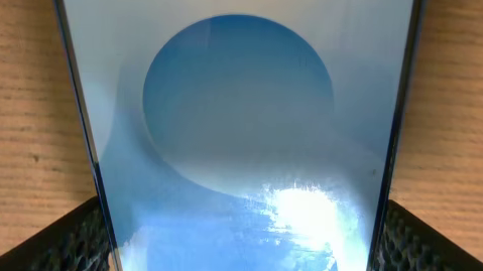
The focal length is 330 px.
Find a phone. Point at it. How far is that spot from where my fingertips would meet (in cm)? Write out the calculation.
Where the fingertips would meet: pixel (243, 217), depth ≈ 9.5 cm
Phone: pixel (238, 20), depth ≈ 7.3 cm
Ahead = object depth - fingertip depth = 7.3 - 9.5 = -2.2 cm
Right of the fingertips ≈ -0.1 cm
Down from the fingertips ≈ -5.2 cm
Straight-line distance = √(ahead² + right² + down²) = √((-2.2)² + (-0.1)² + (-5.2)²) = 5.6 cm
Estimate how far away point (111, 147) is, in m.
0.084
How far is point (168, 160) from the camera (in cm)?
8.5
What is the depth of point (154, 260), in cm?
9.7
